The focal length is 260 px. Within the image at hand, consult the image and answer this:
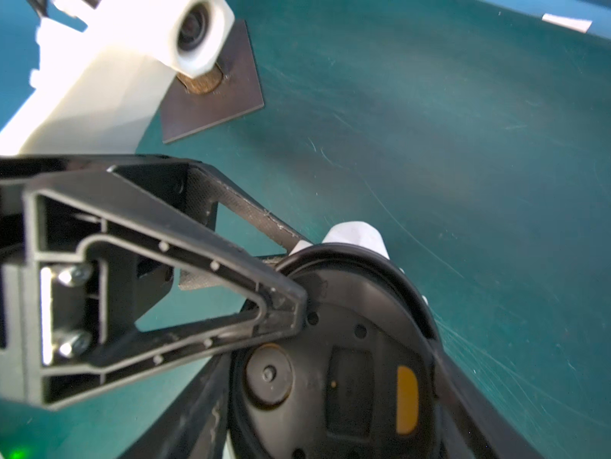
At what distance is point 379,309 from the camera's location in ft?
0.28

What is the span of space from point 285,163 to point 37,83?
0.722 ft

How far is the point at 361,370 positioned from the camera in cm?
8.5

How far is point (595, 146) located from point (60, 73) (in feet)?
1.26

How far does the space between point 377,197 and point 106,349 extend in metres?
0.24

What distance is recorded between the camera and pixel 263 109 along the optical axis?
0.31m

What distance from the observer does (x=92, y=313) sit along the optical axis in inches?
3.24

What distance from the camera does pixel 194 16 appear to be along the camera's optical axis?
102 millimetres

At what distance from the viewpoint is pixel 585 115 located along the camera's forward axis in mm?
233

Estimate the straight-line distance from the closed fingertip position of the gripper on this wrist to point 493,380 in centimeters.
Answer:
21.2

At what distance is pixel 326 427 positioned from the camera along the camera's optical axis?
0.08 metres

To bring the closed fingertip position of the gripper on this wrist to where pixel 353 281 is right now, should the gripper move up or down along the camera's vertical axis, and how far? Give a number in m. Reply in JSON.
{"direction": "up", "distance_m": 0.030}

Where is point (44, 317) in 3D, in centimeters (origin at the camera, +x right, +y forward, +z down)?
(-6.8, 7.2, 2.1)

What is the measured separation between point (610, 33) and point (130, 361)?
0.46 m

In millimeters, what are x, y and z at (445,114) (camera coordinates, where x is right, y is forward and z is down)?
(150, 262, -115)

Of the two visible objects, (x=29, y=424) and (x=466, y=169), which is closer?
(x=466, y=169)

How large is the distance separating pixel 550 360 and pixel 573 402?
32mm

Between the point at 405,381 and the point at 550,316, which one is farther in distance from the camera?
the point at 550,316

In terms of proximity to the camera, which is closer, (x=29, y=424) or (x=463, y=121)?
(x=463, y=121)

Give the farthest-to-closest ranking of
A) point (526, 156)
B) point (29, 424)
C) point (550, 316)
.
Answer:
point (29, 424) → point (526, 156) → point (550, 316)

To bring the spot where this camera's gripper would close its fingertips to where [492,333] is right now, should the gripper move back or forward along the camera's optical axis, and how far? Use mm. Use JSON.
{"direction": "forward", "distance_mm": 126}

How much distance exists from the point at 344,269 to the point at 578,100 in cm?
32.8

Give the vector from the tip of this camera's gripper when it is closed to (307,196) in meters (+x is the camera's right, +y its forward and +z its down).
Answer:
(-0.003, 0.183, -0.081)

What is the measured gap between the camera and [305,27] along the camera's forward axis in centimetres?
31.6

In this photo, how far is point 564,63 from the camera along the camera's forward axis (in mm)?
244

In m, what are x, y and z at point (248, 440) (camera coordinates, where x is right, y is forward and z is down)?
(-0.017, 0.083, 0.060)

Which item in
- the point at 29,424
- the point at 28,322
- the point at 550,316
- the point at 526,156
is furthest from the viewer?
the point at 29,424
